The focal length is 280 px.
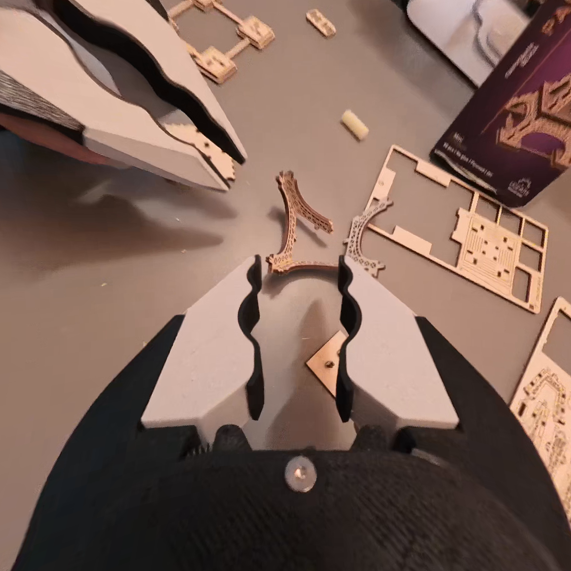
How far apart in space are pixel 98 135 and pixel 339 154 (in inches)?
6.80

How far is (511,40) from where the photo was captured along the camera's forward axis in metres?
0.302

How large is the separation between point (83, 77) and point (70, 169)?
0.319 feet

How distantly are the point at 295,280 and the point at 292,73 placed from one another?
7.67 inches

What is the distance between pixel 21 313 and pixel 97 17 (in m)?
0.148

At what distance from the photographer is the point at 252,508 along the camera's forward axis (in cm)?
4.6

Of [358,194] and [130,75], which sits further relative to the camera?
[358,194]

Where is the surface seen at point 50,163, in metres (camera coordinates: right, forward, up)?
(-0.150, 0.186, 0.079)

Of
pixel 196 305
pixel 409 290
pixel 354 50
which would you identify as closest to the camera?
pixel 196 305

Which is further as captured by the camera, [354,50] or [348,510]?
[354,50]

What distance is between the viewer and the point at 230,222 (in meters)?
0.195

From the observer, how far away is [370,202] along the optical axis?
0.709 feet

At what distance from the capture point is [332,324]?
0.611 feet

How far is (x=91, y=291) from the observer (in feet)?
0.554

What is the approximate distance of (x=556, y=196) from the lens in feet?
0.843

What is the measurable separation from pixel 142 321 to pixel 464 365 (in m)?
0.164

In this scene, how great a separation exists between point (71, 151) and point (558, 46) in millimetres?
308

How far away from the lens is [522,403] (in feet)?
0.619

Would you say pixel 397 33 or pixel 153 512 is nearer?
pixel 153 512

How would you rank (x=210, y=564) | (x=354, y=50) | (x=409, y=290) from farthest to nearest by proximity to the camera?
(x=354, y=50) → (x=409, y=290) → (x=210, y=564)

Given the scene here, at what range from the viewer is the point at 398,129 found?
247 millimetres

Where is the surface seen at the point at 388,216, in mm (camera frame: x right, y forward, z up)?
(85, 218, 56)

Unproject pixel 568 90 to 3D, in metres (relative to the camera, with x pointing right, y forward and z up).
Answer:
(0.201, 0.182, 0.139)
